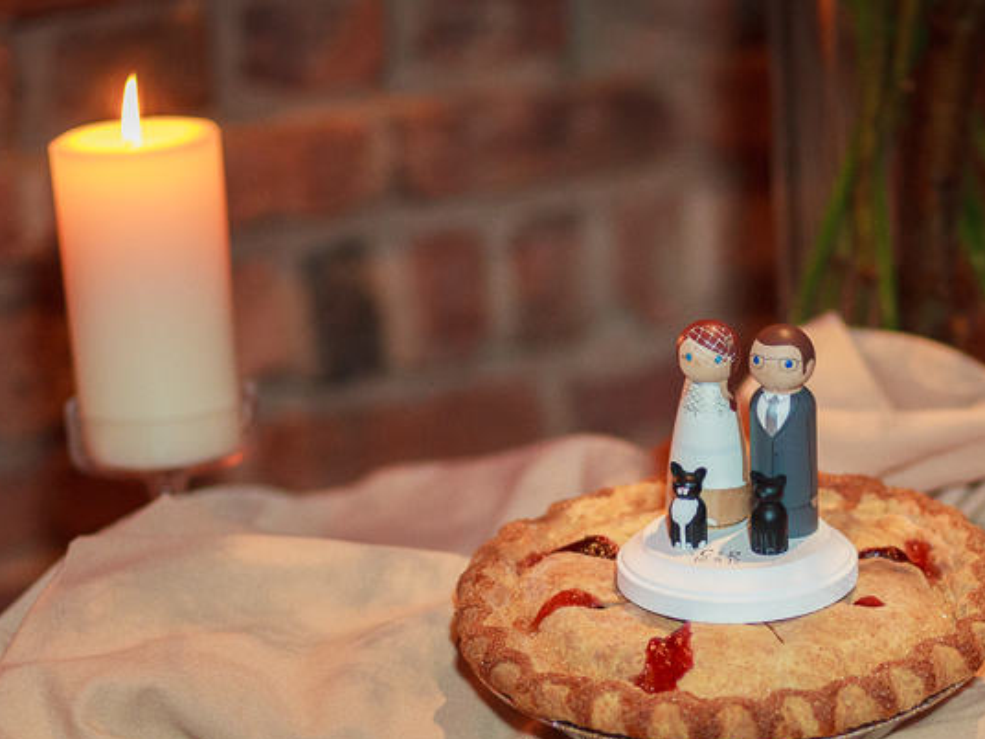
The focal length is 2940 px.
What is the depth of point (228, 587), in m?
1.379
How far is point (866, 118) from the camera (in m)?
1.458
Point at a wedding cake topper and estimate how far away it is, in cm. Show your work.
Location: (734, 511)
Edges: (730, 622), (767, 328)
Size in pixels = √((767 − 730)² + (622 − 328)²) = 296 px
Actual size ≈ 12.4 cm
Distance = focal length × actual size ÷ size in pixels = 2940 × 12.4 ÷ 296 = 123.2 cm
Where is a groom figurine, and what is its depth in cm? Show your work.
Location: (785, 423)
Edges: (776, 326), (796, 539)
Size in pixels = √((796 − 776)² + (539 − 326)²) = 214 px
Actual size ≈ 8.9 cm
Distance = focal length × actual size ÷ size in pixels = 2940 × 8.9 ÷ 214 = 122.3 cm
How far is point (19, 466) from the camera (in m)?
2.019
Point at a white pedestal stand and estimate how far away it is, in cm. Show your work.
Location: (735, 576)
Edges: (616, 576), (857, 574)
Size in pixels = √((857 − 616)² + (576 − 574)²) = 241 px
Actual size ≈ 10.0 cm
Distance = focal length × actual size ÷ size in pixels = 2940 × 10.0 ÷ 241 = 122.0 cm
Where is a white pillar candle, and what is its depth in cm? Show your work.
Location: (147, 289)
Edges: (129, 79), (166, 466)
Size in pixels = √((166 − 129)² + (466 − 79)²) = 389 px
Actual size ≈ 18.8 cm
Distance = focal length × actual size ÷ size in pixels = 2940 × 18.8 ÷ 389 = 142.1 cm
